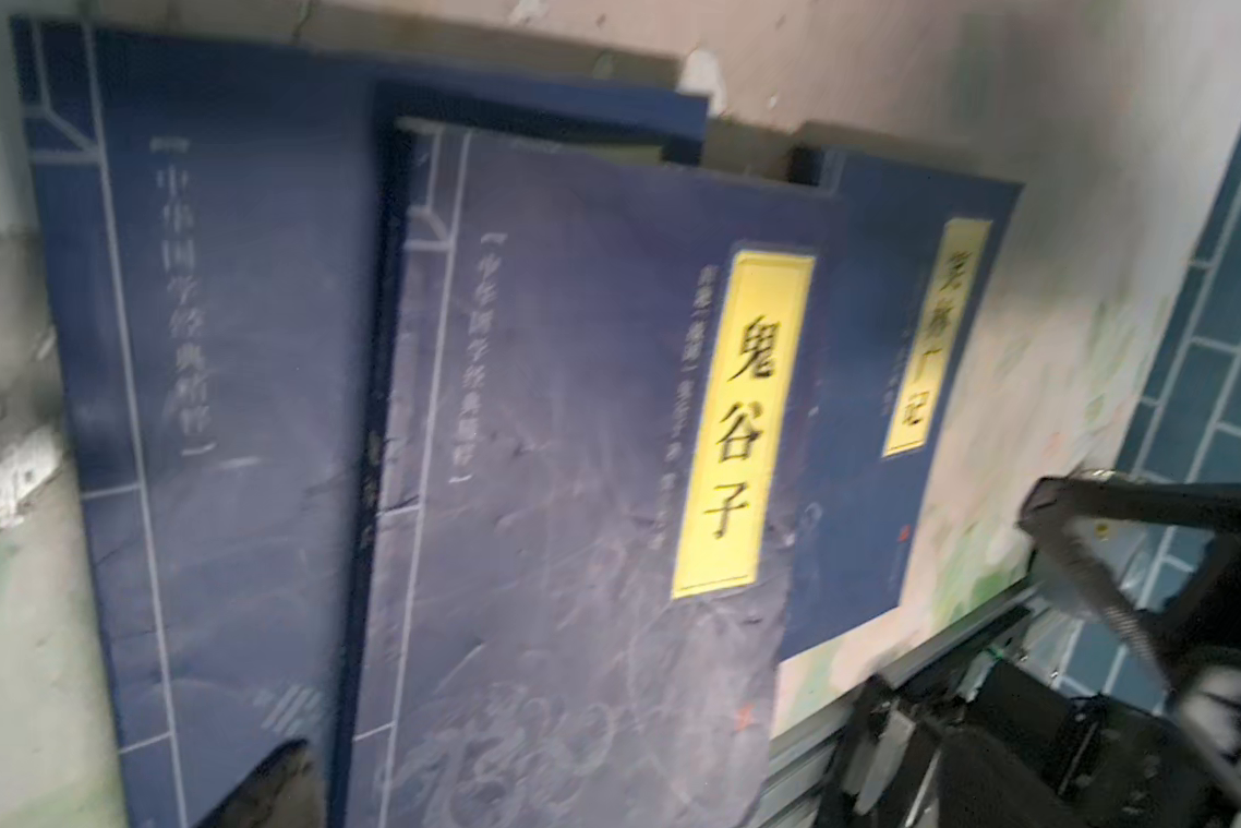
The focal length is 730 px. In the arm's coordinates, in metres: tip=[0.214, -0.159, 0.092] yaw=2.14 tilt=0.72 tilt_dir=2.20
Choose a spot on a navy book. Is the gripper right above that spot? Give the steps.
Navy book: at (601, 318)
Going straight down, the gripper lands at: (379, 508)
Offset right in the image ≈ 0.054 m
Offset up in the image ≈ 0.023 m
Image right, in the arm's axes = (cos(yaw), sin(yaw)) = (cos(2.14), sin(2.14)) = (-0.539, 0.842)
Image up, in the arm's axes = (-sin(yaw), cos(yaw)) = (-0.842, -0.539)
Move = offset right * image right + offset up * image up = 0.054 * (-0.539, 0.842) + 0.023 * (-0.842, -0.539) = (-0.048, 0.033) m
Target = tip + move = (0.214, -0.159) + (-0.048, 0.033) = (0.166, -0.126) m
Length of the move = sqrt((-0.048)^2 + 0.033^2) = 0.058 m
Lined up (within 0.02 m)? 0.058 >= 0.02, so no
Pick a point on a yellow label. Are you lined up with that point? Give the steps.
Yellow label: at (754, 349)
Going straight down, the gripper lands at: (379, 508)
Offset right in the image ≈ 0.103 m
Offset up in the image ≈ 0.002 m
Image right, in the arm's axes = (cos(yaw), sin(yaw)) = (cos(2.14), sin(2.14)) = (-0.539, 0.842)
Image up, in the arm's axes = (-sin(yaw), cos(yaw)) = (-0.842, -0.539)
Move = offset right * image right + offset up * image up = 0.103 * (-0.539, 0.842) + 0.002 * (-0.842, -0.539) = (-0.057, 0.086) m
Target = tip + move = (0.214, -0.159) + (-0.057, 0.086) = (0.157, -0.073) m
Length of the move = sqrt((-0.057)^2 + 0.086^2) = 0.103 m
Lined up (within 0.02 m)? 0.103 >= 0.02, so no
